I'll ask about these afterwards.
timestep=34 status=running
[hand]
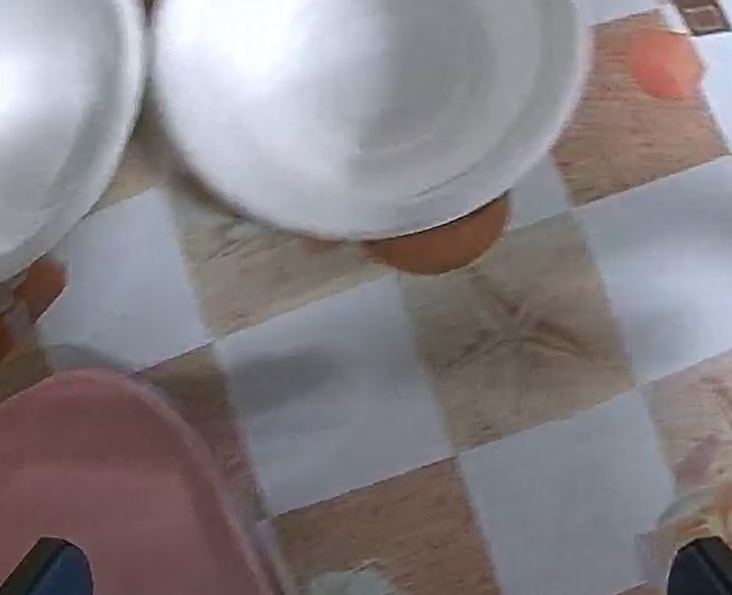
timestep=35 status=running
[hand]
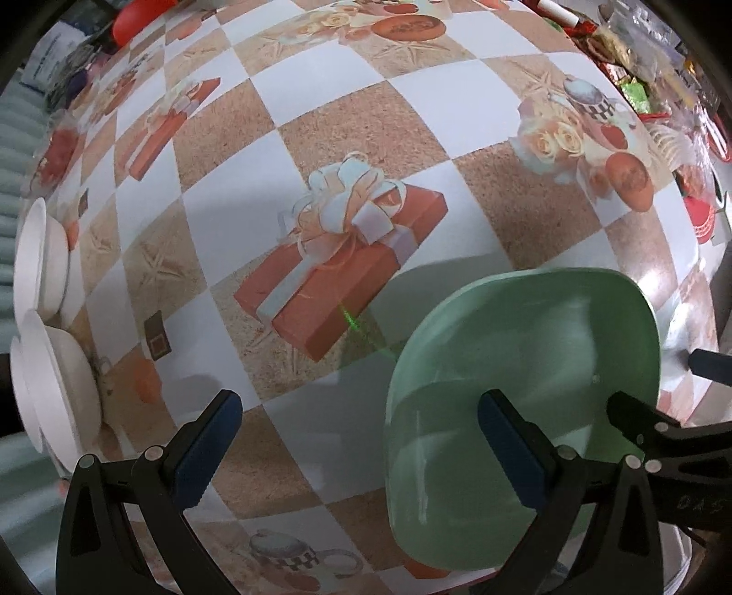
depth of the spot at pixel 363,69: 129 millimeters
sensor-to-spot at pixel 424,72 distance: 125 millimeters
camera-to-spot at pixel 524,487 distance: 59 millimeters
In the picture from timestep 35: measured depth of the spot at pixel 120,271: 148 millimeters
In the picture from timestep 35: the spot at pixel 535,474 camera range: 56 millimeters
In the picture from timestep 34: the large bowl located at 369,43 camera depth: 252 millimeters
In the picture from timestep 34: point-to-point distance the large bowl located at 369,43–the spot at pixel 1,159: 162 millimeters
